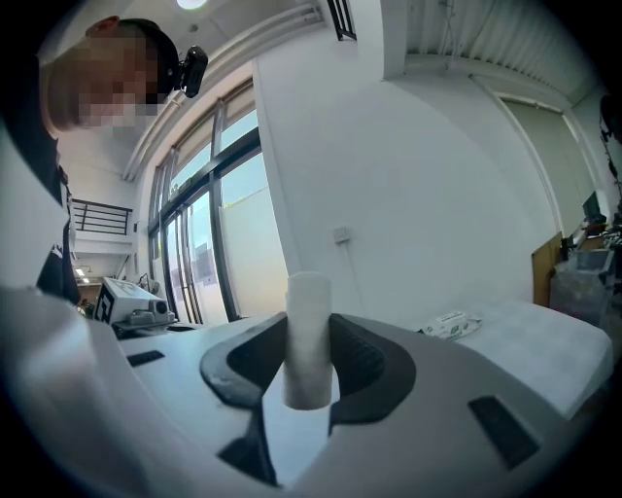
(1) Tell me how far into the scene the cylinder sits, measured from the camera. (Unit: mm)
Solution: 95 mm
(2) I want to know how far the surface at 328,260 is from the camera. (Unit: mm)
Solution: 832 mm
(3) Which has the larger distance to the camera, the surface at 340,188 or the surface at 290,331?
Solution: the surface at 340,188
